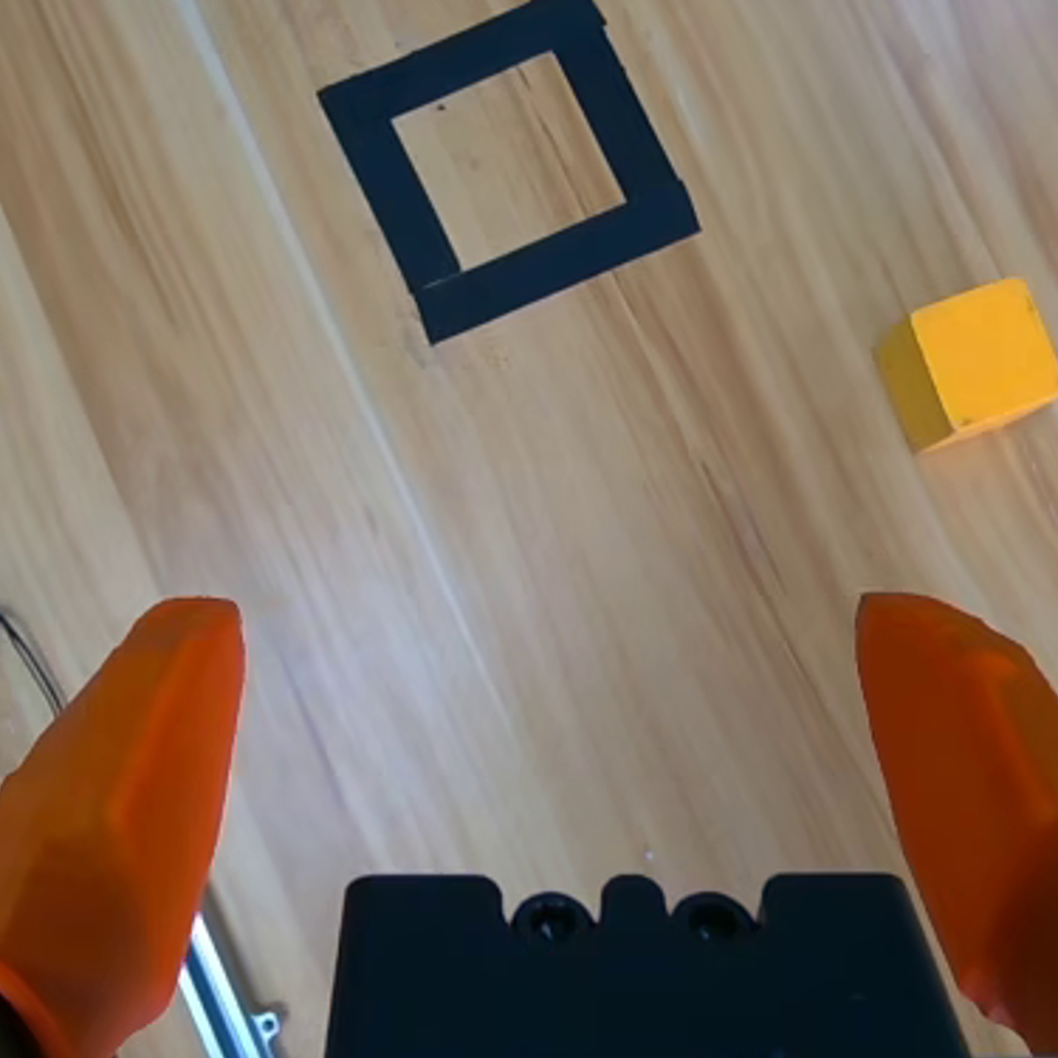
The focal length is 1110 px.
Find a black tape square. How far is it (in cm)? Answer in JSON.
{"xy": [560, 21], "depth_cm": 39.3}
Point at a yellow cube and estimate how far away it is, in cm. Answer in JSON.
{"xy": [969, 365], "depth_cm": 34.1}
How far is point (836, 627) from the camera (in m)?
0.373
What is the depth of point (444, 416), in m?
0.382
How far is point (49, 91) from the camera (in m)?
0.394
